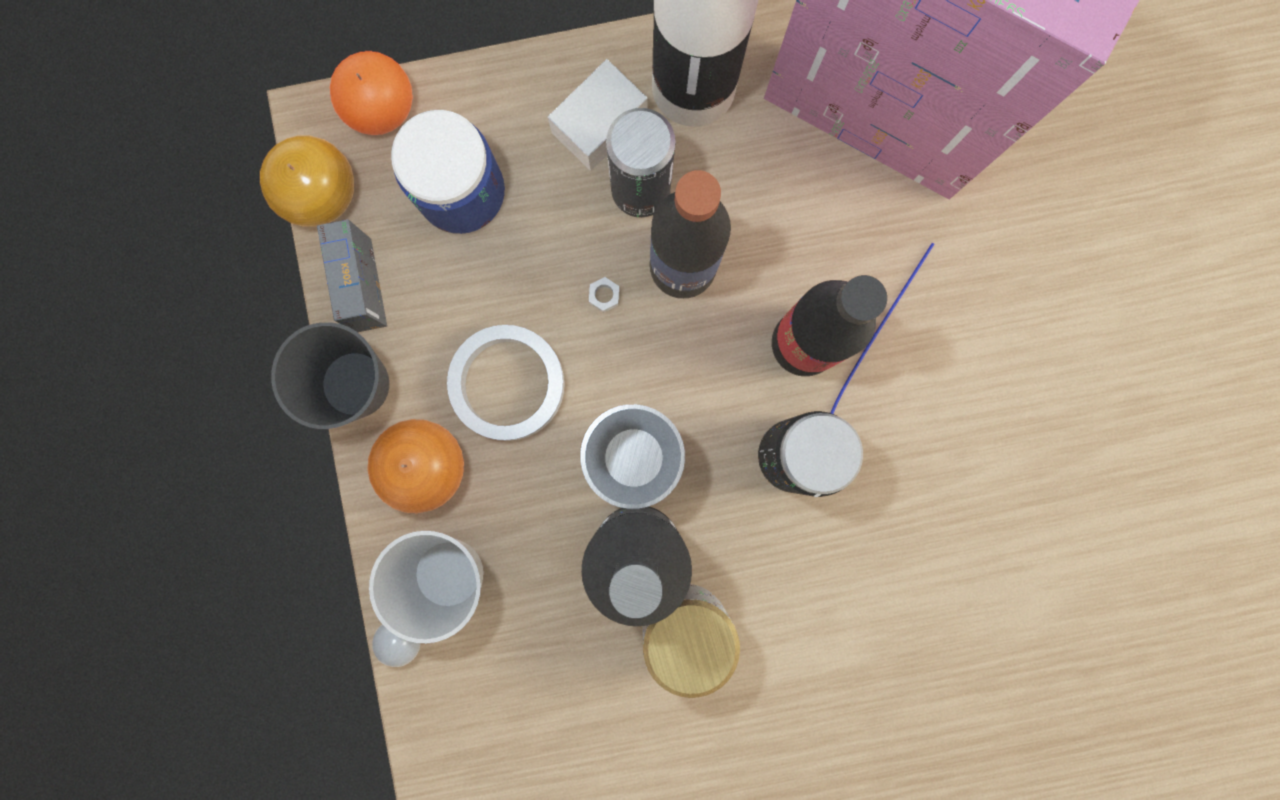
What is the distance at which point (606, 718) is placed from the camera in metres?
0.846

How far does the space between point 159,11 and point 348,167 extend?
3.387 ft

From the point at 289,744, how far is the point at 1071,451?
1237mm

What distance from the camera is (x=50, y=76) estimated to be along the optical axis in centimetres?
159.6

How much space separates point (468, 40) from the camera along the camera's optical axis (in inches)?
62.98

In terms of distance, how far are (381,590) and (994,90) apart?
586 mm

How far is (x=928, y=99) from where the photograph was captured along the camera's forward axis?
730mm

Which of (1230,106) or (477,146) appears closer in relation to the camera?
(477,146)

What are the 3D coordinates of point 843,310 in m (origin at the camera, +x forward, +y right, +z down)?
(0.642, 0.133, -0.059)

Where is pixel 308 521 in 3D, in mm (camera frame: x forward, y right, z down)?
(1546, -523, 192)

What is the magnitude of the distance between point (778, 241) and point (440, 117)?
31.0 cm

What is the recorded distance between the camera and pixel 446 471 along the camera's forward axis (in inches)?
31.51

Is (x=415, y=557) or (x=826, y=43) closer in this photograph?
(x=826, y=43)

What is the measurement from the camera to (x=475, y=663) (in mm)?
849

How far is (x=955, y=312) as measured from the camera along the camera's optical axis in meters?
0.870

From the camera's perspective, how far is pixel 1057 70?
61.3cm

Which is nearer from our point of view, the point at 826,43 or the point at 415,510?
the point at 826,43
